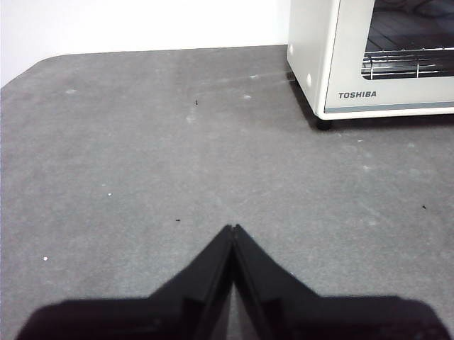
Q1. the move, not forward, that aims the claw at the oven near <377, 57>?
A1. right: 0.147 m, up: 0.063 m

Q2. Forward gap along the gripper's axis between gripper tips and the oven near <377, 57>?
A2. 0.245 m

